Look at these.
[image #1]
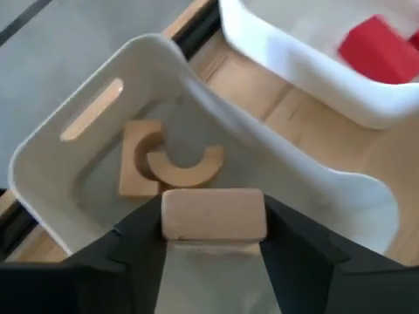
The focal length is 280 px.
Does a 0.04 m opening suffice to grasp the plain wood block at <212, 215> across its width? yes
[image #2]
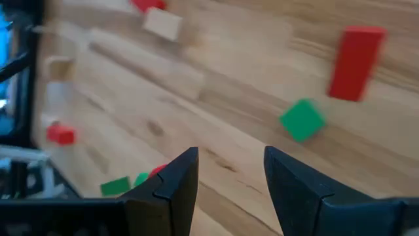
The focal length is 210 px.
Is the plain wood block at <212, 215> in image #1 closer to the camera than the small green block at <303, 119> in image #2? yes
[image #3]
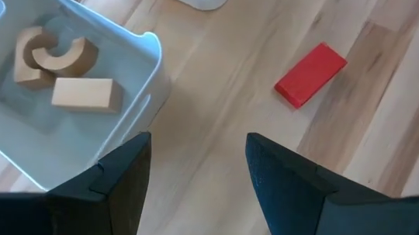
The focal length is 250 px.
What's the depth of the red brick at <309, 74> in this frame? 0.233 m
